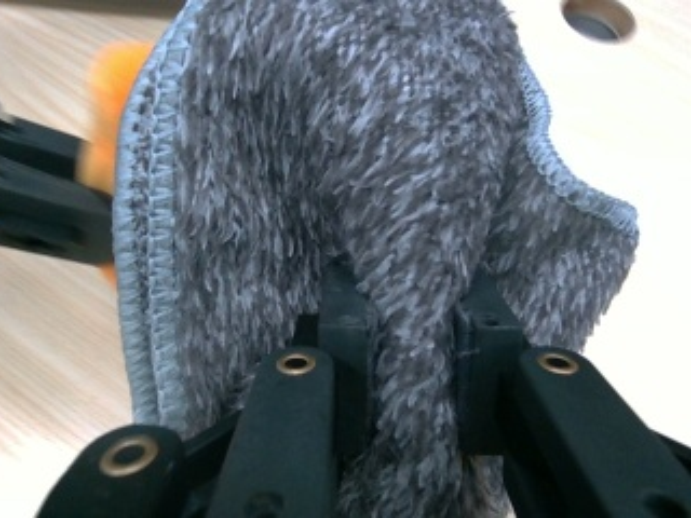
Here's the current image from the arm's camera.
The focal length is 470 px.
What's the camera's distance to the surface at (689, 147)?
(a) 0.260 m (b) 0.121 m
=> a
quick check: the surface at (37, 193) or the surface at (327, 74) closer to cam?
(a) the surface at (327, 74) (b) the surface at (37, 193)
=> a
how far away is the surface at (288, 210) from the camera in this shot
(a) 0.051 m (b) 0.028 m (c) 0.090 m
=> c
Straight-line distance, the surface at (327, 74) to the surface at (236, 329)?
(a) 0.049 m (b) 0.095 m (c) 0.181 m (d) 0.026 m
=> a
